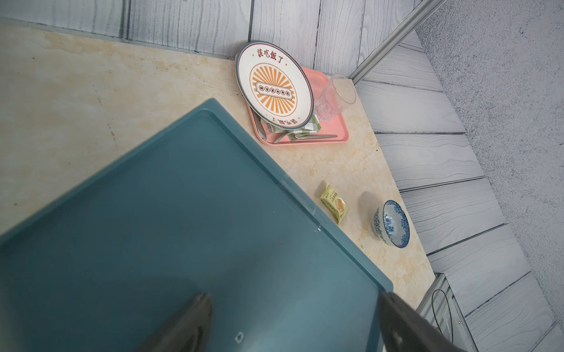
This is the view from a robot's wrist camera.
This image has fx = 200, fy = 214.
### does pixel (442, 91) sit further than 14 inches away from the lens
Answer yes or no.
yes

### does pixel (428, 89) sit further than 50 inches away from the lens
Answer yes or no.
no

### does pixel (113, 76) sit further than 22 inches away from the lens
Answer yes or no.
no

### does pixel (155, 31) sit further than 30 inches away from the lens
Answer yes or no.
no

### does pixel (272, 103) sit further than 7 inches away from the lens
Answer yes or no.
yes

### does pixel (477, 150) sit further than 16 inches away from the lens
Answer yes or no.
yes

